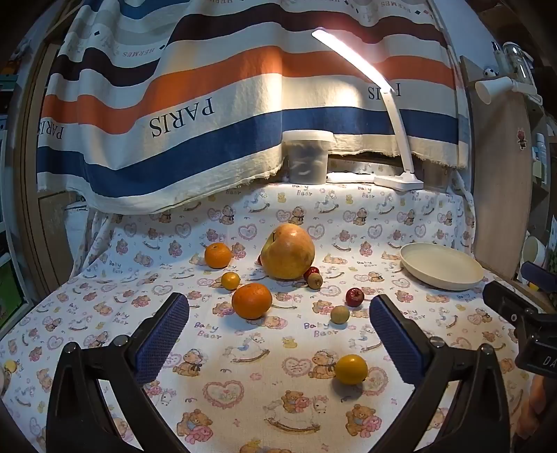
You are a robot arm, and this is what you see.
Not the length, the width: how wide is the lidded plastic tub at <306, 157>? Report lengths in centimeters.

8.6

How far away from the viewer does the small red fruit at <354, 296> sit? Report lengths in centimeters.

26.3

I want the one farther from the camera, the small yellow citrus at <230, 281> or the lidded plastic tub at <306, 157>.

lidded plastic tub

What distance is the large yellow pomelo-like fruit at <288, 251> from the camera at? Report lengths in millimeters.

303

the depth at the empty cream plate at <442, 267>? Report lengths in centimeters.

34.2

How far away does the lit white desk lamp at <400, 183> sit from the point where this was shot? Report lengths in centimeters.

38.6

